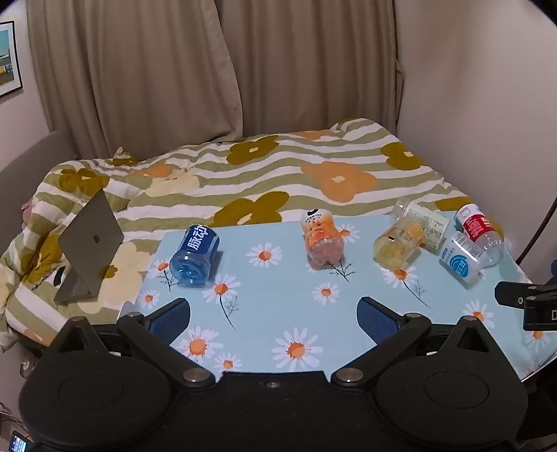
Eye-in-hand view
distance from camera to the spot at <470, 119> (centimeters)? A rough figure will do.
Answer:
About 76cm.
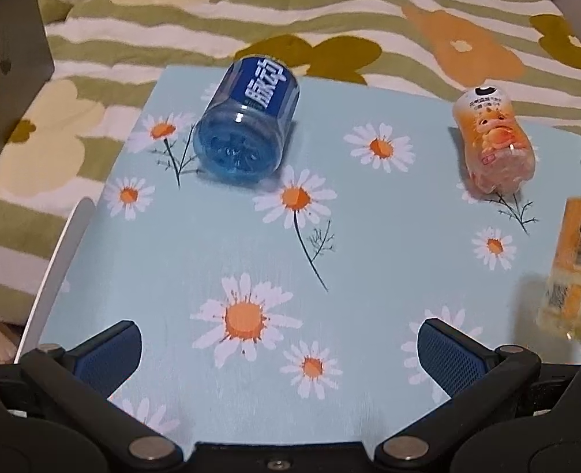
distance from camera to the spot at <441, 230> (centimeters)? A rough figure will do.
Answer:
About 32cm.
